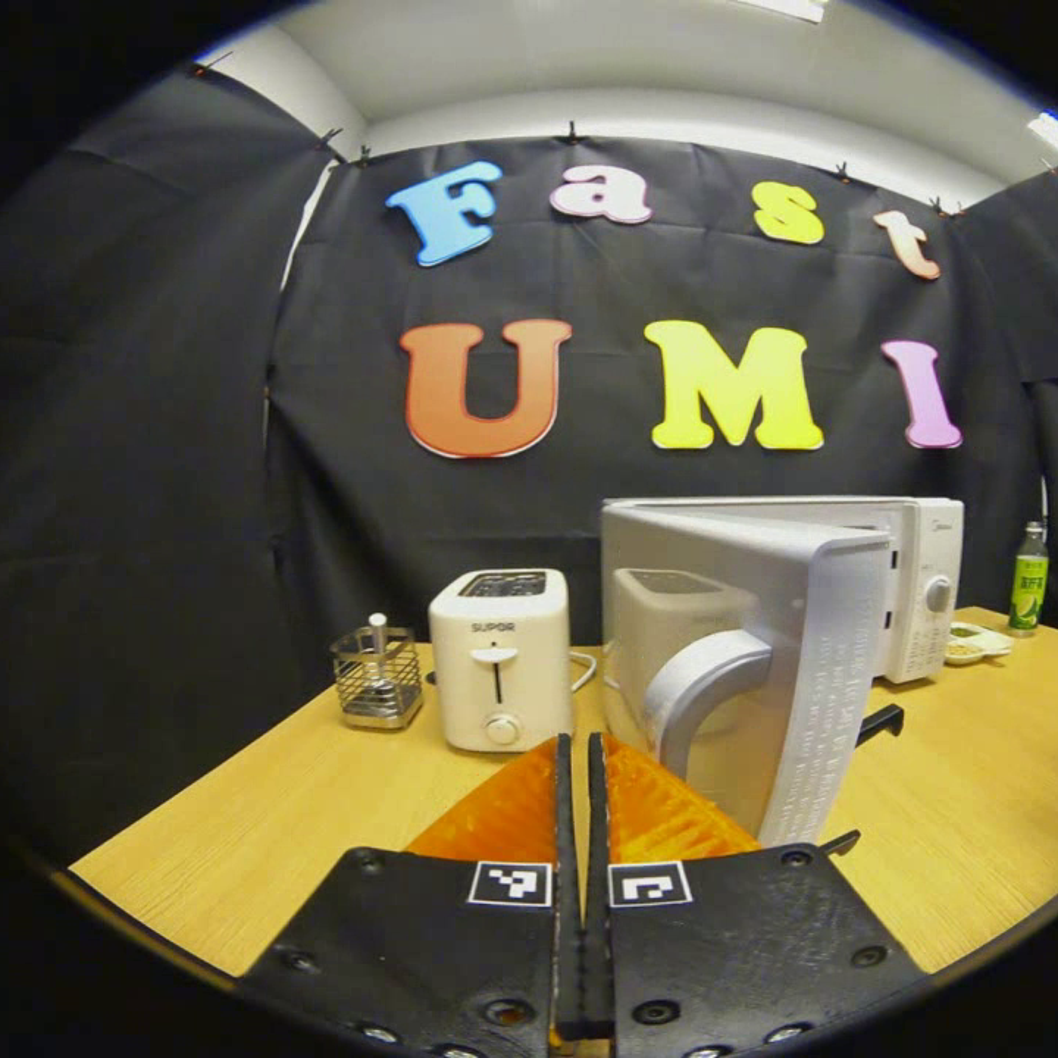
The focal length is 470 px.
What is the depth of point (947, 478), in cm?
80.7
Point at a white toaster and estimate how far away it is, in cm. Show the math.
Location: (501, 607)
Edge pixels: (433, 664), (570, 657)
Size in pixels = √((570 - 433)² + (664 - 657)²) = 137 px
Physical size ≈ 11.6 cm
Distance from the camera = focal length × physical size / size in pixels = 470 × 11.6 / 137 = 39.8 cm
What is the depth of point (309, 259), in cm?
67.9
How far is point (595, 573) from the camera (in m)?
0.793
